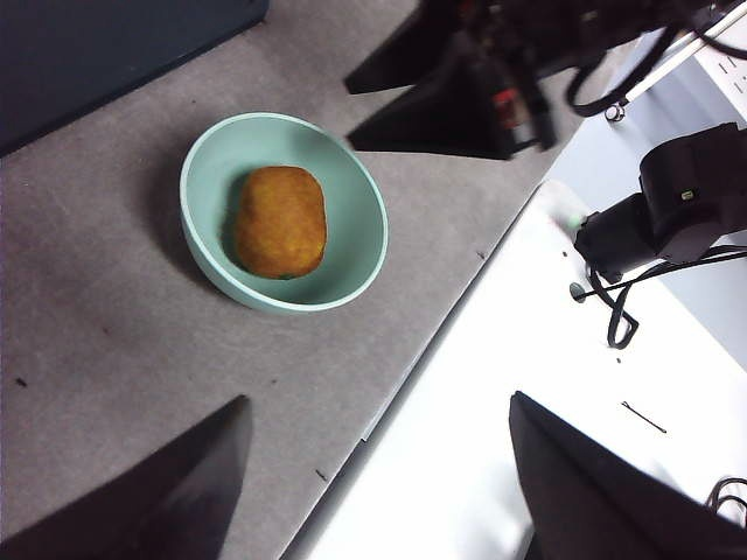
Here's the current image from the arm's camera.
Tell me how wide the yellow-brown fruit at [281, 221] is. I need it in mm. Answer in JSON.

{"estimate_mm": 52}

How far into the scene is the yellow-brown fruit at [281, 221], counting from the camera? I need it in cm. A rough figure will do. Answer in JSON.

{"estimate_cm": 30}

